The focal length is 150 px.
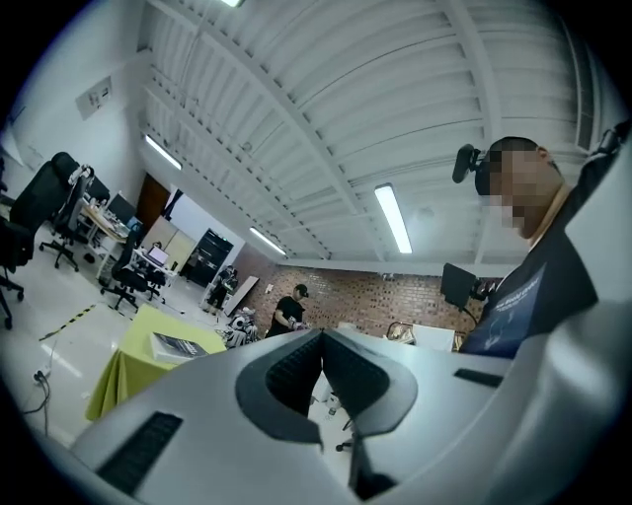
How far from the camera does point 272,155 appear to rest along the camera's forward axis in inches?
76.18

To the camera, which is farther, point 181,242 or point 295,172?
point 181,242

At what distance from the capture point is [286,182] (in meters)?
2.357

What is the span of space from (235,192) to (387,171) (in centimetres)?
323.1

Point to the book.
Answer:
(180, 345)

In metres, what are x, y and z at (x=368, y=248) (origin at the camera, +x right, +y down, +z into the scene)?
(1.072, -0.103, 3.107)

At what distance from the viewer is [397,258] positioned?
9.118 ft

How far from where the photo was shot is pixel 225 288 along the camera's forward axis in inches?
149.41

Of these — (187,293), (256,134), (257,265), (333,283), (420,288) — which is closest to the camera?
(256,134)

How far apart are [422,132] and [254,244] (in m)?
4.781

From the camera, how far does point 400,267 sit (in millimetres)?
2607

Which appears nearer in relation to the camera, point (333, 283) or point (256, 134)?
point (256, 134)

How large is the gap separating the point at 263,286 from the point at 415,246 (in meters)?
4.721

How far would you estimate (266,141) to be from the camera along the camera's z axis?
5.732 feet

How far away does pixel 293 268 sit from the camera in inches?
181.01

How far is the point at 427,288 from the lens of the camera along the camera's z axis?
6.935ft

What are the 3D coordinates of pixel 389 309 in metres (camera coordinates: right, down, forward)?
(1.203, 0.962, 2.318)

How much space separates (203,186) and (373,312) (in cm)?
473.8
